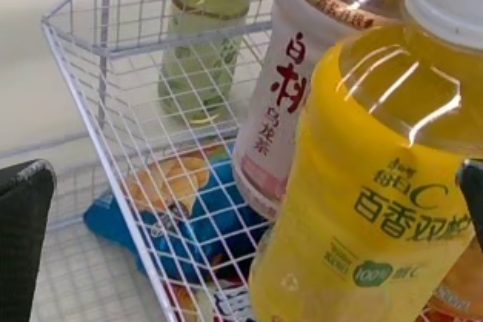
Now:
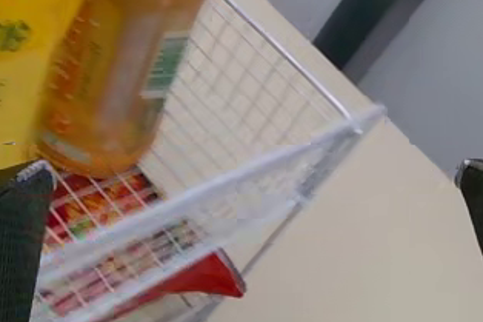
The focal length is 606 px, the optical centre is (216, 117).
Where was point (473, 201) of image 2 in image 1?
on the gripper
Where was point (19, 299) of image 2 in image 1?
on the gripper
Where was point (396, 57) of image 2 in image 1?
out of view
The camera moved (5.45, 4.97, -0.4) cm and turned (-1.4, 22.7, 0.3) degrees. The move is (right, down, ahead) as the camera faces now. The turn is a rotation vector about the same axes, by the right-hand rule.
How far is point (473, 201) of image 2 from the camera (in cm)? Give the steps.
In image 1: it moves with the camera, so can't triangulate
Depth by eye ≈ 10.2 cm
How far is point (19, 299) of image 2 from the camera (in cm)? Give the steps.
In image 1: it moves with the camera, so can't triangulate
Depth by eye ≈ 8.4 cm
